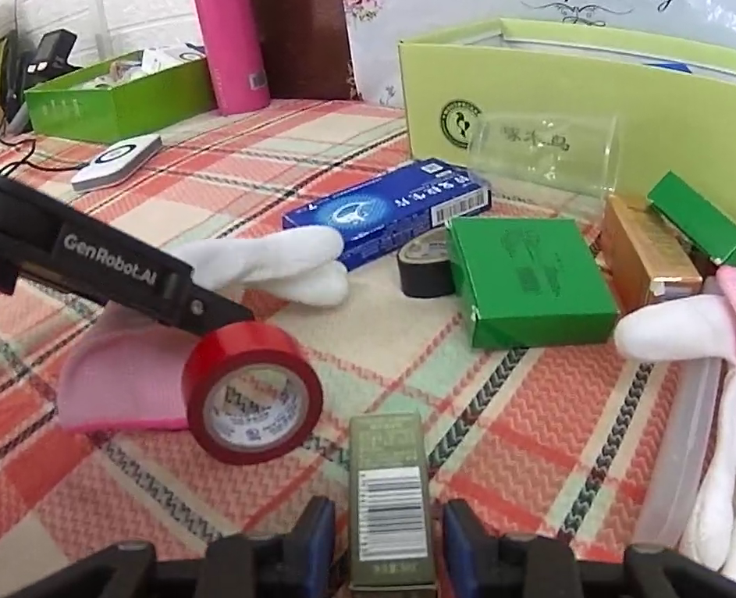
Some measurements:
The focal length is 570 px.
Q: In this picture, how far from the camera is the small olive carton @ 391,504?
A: around 13.1 centimeters
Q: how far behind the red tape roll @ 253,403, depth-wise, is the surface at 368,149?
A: around 25.2 centimeters
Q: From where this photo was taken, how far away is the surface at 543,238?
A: around 24.5 centimeters
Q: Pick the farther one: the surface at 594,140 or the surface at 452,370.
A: the surface at 594,140
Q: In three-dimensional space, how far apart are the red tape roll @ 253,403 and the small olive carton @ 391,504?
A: around 7.8 centimeters
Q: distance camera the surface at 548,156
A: around 34.5 centimeters
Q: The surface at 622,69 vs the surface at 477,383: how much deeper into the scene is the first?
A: around 6.7 centimeters
